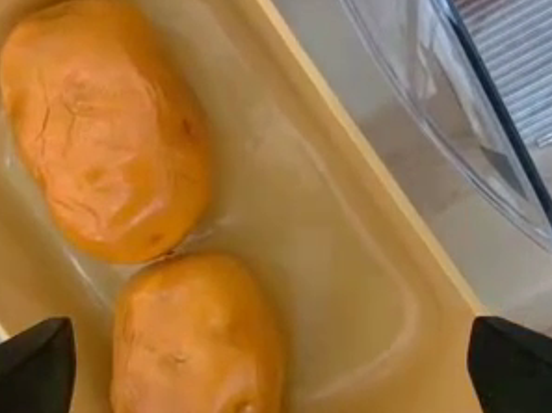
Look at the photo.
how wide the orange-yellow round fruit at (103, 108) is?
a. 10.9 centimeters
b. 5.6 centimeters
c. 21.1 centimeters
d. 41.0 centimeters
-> b
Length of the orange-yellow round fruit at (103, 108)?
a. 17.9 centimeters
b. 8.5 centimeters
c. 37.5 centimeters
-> b
